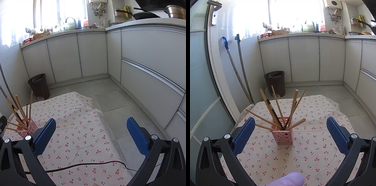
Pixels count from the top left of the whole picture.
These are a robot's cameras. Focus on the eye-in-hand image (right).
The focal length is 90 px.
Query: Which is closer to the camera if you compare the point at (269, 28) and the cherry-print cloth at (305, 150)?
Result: cherry-print cloth at (305, 150)
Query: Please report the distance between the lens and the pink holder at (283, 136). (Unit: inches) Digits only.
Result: 11.3
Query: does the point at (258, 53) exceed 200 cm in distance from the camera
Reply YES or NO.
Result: NO
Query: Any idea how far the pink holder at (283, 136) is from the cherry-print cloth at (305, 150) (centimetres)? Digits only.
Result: 11.1
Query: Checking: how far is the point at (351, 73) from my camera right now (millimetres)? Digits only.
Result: 882
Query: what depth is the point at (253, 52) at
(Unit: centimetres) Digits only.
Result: 95.8
